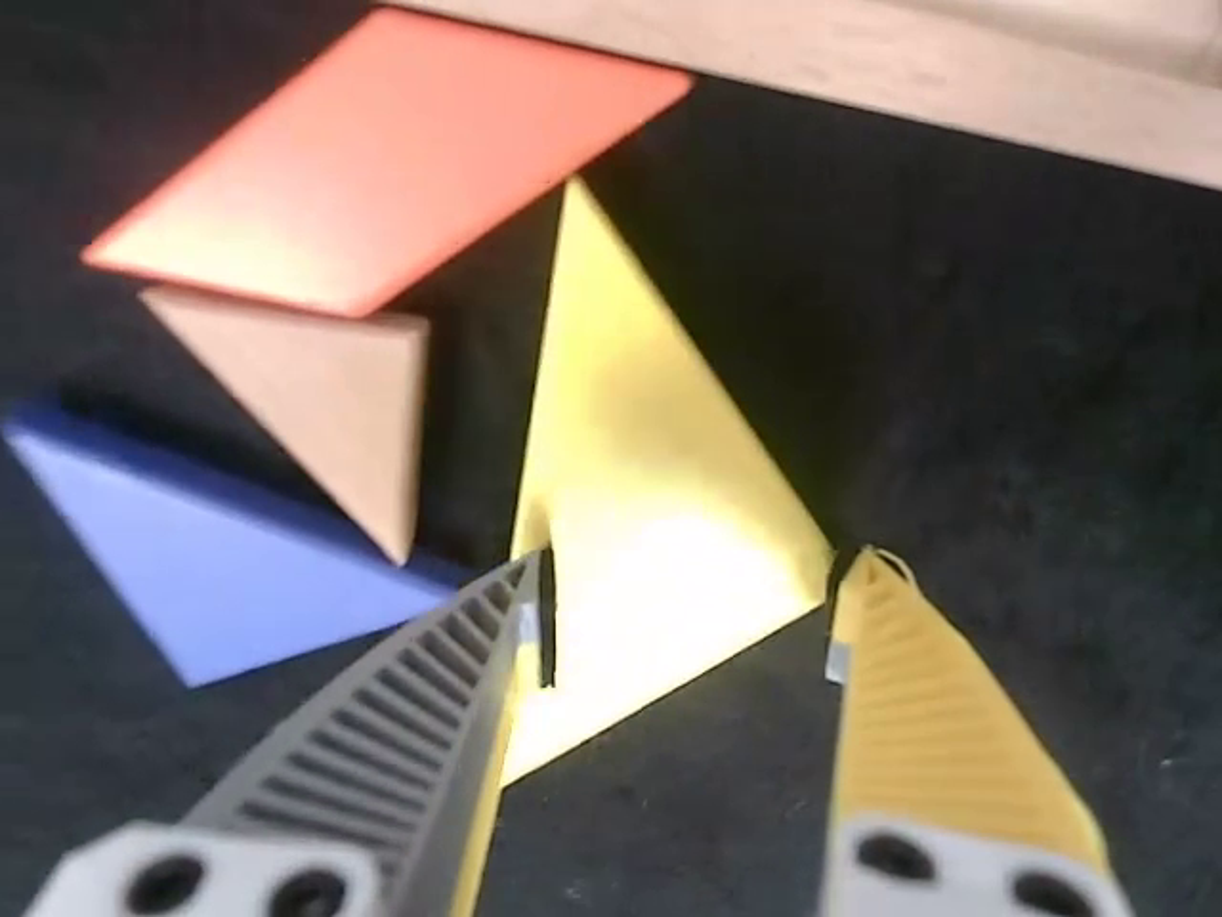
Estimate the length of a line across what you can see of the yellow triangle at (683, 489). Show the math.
Physical size ≈ 3.9 cm
Opposite edges: (524, 481), (799, 496)
Apparent size = √((799 - 524)² + (496 - 481)²) = 275 px
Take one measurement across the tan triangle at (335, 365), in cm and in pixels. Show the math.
Physical size ≈ 2.4 cm
Opposite edges: (268, 431), (388, 315)
Apparent size = √((388 - 268)² + (431 - 315)²) = 167 px
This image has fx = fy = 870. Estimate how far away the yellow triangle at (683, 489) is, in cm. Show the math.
Distance = focal length × physical size / apparent size = 870 × 3.9 / 275 = 12.3 cm
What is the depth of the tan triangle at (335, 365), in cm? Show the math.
Distance = focal length × physical size / apparent size = 870 × 2.4 / 167 = 12.5 cm
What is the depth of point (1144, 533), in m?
0.125
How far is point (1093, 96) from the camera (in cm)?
9.7
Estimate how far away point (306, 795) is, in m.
0.084
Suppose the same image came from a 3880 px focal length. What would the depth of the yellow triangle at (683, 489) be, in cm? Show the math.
Distance = focal length × physical size / apparent size = 3880 × 3.9 / 275 = 55.0 cm
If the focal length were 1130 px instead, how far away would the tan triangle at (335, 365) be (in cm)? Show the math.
Distance = focal length × physical size / apparent size = 1130 × 2.4 / 167 = 16.2 cm
